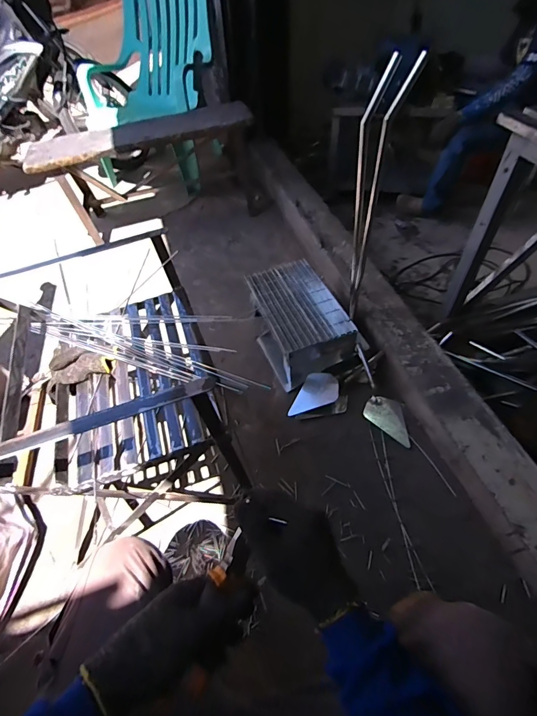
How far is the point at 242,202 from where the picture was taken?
6.015 ft

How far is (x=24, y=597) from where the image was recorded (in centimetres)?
87.7

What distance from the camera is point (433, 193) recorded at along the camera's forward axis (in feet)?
6.574

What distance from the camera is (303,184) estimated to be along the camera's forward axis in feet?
5.864

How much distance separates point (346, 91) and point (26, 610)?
2.575 m

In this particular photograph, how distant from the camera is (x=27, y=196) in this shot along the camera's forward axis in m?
2.286

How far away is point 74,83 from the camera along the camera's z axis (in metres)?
1.964

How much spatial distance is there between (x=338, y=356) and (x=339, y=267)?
1.281 ft

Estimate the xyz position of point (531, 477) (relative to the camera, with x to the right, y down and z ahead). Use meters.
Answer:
(0.614, 0.278, 0.875)

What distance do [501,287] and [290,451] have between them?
1286 millimetres

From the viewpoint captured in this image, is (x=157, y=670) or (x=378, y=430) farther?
(x=378, y=430)

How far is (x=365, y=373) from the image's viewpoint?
1156 millimetres

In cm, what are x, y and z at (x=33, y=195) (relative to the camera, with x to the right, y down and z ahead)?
(-142.9, -98.6, 227.9)

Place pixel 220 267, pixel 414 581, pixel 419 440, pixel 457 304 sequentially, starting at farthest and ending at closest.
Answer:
pixel 220 267 → pixel 457 304 → pixel 419 440 → pixel 414 581

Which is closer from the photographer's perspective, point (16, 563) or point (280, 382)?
point (16, 563)

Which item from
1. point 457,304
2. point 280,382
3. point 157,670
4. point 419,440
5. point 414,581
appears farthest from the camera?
point 457,304

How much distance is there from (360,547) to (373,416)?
1.171ft

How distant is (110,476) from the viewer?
2.023 ft

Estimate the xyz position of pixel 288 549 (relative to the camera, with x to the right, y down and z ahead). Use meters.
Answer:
(0.021, 0.196, 0.385)

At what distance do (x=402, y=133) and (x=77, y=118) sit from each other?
5.779 ft

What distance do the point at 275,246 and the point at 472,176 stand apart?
1.240 m

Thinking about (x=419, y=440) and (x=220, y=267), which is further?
(x=220, y=267)

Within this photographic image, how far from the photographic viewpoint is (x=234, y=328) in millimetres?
1337
